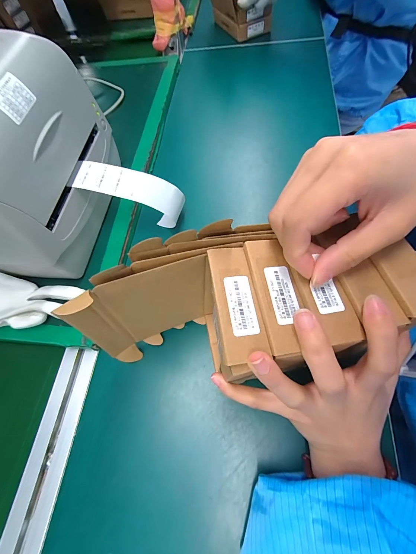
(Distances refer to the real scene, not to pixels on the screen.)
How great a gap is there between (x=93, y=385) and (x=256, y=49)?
69.1 cm

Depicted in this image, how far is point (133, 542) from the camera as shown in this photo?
21.9 centimetres

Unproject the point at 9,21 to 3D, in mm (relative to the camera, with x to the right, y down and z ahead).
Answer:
(-416, -538, 546)

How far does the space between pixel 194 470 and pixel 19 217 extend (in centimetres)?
27.3

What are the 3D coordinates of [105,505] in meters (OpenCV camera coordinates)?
(-0.092, 0.205, 0.233)

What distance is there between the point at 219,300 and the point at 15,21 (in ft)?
2.629

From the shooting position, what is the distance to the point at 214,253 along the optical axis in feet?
0.591

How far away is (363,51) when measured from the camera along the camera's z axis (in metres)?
0.580

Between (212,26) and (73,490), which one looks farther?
(212,26)

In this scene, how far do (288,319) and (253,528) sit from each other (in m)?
0.169

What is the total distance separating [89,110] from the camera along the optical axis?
0.309 meters

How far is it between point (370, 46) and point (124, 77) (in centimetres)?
53.6

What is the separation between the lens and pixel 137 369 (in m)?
0.283

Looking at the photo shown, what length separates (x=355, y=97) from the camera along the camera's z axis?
2.120 feet

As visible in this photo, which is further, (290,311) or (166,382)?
(166,382)

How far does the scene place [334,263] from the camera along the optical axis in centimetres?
14.9

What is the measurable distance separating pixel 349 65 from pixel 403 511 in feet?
2.623

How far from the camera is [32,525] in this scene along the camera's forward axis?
9.25 inches

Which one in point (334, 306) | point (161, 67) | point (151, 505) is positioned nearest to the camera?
point (334, 306)

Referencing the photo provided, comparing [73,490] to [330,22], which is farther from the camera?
[330,22]

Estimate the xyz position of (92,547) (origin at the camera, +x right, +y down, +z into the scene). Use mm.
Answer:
(-98, 230, 220)

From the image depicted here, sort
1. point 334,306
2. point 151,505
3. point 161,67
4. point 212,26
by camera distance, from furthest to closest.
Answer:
point 212,26, point 161,67, point 151,505, point 334,306

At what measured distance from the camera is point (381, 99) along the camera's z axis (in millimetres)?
647
